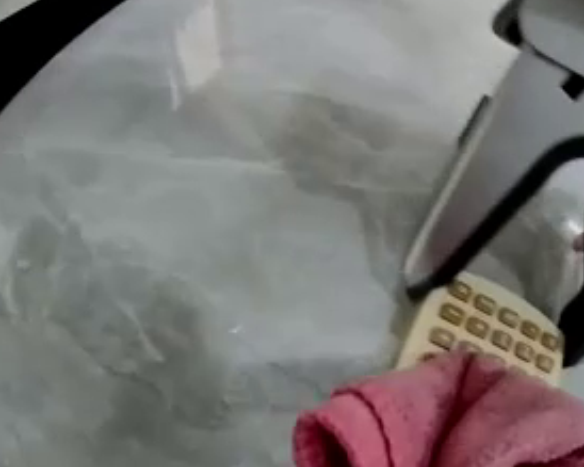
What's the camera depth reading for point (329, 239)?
0.143 m
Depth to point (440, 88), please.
0.184 m
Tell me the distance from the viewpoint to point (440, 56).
0.197 m
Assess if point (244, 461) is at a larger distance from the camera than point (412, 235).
no
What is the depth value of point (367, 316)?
0.128 m
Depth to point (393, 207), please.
0.149 m
